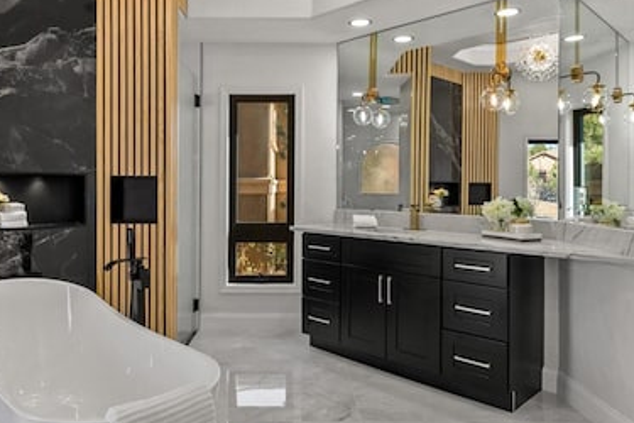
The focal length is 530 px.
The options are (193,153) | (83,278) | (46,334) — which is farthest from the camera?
(193,153)

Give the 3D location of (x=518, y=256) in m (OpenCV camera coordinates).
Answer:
(1.18, 0.26, 3.22)

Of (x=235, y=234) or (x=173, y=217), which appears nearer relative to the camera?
(x=173, y=217)

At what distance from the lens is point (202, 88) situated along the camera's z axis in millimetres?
4652

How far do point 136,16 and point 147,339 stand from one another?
2215 millimetres

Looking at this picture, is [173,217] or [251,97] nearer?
[173,217]

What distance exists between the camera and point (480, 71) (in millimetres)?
3792

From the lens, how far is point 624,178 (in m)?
2.84

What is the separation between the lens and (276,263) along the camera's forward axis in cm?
484

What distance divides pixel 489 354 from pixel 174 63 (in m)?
2.79

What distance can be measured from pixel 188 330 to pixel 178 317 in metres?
0.46

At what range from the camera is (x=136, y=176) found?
3.56m

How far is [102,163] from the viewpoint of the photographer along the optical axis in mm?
3474

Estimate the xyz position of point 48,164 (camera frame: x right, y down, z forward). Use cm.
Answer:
(-172, -30, 325)

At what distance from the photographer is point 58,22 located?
324 centimetres

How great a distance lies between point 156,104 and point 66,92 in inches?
22.8

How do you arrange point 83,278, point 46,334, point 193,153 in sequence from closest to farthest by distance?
1. point 46,334
2. point 83,278
3. point 193,153

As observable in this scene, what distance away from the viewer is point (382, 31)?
429 centimetres

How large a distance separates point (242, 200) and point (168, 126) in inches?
51.9

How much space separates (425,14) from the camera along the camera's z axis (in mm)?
3889

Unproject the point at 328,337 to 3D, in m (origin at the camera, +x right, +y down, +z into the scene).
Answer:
(0.08, 0.97, 4.14)

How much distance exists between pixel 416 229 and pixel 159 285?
1998mm

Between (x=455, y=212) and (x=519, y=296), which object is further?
(x=455, y=212)
